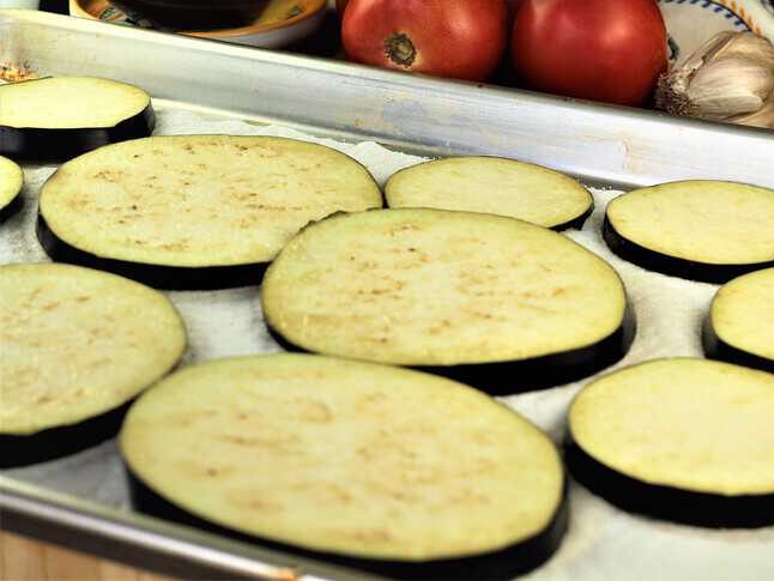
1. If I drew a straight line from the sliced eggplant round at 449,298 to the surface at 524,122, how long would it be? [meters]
0.127 meters
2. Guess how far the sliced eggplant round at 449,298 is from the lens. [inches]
18.4 inches
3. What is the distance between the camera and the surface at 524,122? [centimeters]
57.8 centimeters
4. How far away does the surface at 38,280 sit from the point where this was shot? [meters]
0.476 meters
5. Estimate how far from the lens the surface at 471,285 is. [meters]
0.474 meters
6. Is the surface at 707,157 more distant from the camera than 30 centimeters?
yes
